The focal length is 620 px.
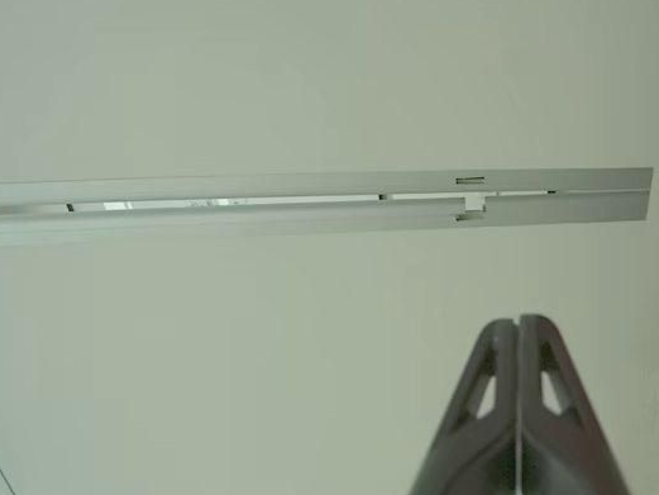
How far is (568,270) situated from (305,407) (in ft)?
1.514

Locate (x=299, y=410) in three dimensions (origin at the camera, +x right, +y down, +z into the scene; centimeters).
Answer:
(-4.4, 25.5, 100.3)

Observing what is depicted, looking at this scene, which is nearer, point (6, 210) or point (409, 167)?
point (409, 167)

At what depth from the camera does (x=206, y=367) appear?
98.7cm

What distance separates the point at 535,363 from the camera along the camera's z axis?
3.37 inches

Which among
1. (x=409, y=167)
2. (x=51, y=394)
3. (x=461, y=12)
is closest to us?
(x=461, y=12)

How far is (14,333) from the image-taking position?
3.313ft

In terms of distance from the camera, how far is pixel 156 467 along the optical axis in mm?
1112

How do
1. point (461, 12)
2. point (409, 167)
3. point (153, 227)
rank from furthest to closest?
point (153, 227) → point (409, 167) → point (461, 12)

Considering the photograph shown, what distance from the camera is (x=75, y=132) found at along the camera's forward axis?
847mm

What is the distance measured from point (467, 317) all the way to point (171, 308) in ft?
1.349

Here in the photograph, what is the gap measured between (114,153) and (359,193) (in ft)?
0.974

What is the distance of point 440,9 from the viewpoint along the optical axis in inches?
27.11

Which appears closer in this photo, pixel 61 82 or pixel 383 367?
pixel 61 82

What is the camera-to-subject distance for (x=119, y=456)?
1.105 meters

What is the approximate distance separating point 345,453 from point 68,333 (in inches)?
17.41

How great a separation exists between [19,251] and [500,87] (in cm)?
65.9

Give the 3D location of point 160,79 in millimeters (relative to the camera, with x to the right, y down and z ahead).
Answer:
(-184, -191, 794)

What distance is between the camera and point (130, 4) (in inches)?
29.93

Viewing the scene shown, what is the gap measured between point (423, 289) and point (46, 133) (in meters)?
0.493

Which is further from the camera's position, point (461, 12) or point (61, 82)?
point (61, 82)

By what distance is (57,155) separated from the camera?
86.6 centimetres

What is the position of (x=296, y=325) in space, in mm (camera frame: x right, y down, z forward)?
(-42, 113, 926)
